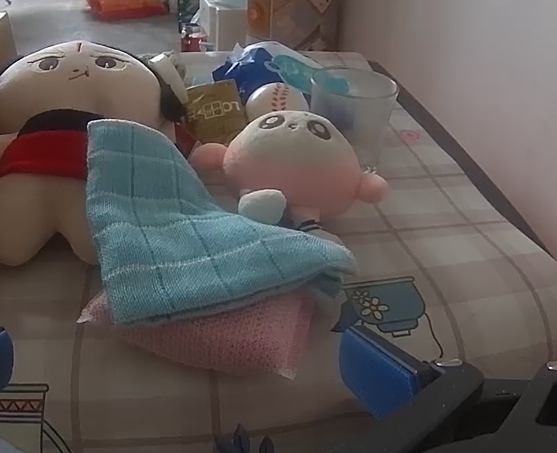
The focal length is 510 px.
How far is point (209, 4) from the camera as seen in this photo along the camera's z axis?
121.8cm

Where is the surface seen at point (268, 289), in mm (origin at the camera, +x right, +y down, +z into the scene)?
(-5, 30, 245)

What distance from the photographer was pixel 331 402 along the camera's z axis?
0.258 meters

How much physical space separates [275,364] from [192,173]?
0.136 meters

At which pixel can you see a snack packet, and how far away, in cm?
(216,112), 42.5 cm

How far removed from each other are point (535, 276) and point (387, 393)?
0.271 metres

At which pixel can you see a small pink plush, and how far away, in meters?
(292, 167), 0.330 meters

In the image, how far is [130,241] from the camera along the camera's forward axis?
0.803ft

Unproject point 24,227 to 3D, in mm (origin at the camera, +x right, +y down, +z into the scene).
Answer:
(-157, 2, 289)

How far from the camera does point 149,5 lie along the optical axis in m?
2.304

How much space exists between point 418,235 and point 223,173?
15.0 cm

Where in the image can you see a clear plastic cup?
[353, 112]

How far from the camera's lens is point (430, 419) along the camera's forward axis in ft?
0.242

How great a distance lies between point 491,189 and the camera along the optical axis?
0.441 metres

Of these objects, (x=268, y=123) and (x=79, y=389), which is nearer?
(x=79, y=389)

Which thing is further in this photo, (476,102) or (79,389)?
(476,102)

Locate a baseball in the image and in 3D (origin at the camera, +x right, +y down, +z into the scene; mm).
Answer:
(275, 98), at (-1, -107, 419)

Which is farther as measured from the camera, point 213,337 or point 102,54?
point 102,54

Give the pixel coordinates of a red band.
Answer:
(43, 156)

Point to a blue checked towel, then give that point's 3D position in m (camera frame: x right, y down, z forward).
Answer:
(182, 242), at (-0.049, 0.008, 0.256)

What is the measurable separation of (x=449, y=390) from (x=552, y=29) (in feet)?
1.884

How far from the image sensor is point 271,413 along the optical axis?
0.250m

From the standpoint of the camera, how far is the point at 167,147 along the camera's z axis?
311 millimetres
